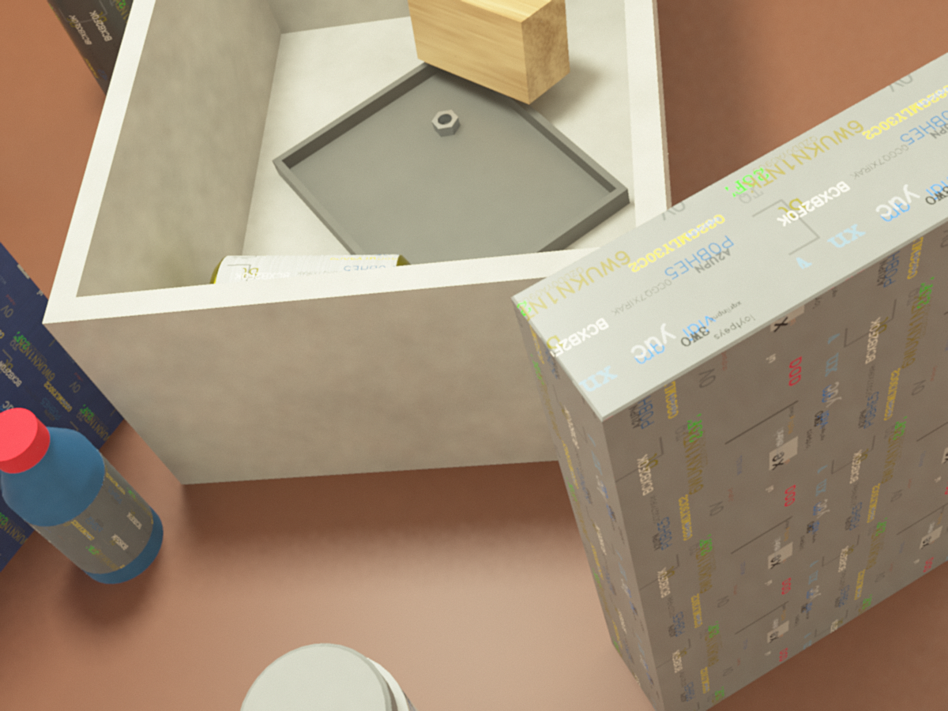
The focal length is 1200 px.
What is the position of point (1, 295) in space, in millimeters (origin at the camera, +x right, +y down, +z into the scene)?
(-250, -32, 635)

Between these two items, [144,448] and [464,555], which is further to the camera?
[144,448]

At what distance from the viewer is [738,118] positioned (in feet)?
2.590

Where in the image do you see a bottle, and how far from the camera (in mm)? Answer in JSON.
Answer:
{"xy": [76, 498], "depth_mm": 618}

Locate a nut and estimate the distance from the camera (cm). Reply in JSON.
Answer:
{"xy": [444, 119], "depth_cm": 82.9}

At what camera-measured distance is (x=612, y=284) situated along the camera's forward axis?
35.9cm

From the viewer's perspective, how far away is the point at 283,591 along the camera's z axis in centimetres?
66.5

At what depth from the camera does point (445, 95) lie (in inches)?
33.34

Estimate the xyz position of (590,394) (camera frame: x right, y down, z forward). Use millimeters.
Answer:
(33, 11, 340)

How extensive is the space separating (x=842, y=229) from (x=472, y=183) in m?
0.462

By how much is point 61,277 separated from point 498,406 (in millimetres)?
229

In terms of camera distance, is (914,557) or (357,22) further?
(357,22)

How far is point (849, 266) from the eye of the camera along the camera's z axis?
0.346 meters

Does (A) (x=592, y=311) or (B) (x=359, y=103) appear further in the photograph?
(B) (x=359, y=103)

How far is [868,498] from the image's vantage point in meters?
0.483

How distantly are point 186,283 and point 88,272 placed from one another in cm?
11.6

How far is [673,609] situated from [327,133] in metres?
0.484

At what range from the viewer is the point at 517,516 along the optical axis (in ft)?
2.171

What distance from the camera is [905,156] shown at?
1.194 feet
